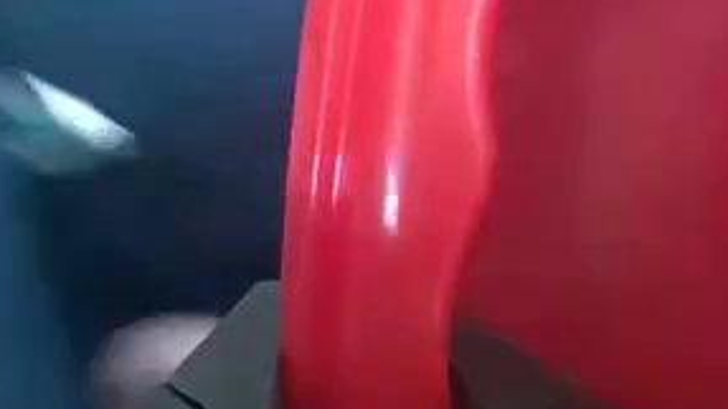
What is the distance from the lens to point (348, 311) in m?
0.080

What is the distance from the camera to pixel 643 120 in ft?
0.397

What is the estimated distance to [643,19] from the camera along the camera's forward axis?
0.385ft

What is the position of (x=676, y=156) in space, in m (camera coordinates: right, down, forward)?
(0.043, -0.007, 0.120)

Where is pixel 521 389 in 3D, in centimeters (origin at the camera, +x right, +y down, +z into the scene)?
(1.4, 1.6, 7.7)

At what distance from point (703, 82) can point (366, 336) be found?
0.217ft

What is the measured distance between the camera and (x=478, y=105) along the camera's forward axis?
0.278 feet

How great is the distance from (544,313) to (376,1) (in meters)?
0.063

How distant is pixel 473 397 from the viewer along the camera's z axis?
7.5cm

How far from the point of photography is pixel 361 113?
8.1 centimetres

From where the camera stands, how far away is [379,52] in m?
0.081

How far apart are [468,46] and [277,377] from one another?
1.46 inches

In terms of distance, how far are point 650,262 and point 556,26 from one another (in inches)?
1.40

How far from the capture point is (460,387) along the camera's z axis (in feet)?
0.257

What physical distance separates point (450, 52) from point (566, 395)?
34mm

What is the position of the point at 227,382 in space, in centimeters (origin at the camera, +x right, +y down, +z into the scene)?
(-1.3, 1.6, 7.4)

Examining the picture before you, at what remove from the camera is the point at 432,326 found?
8.1 centimetres
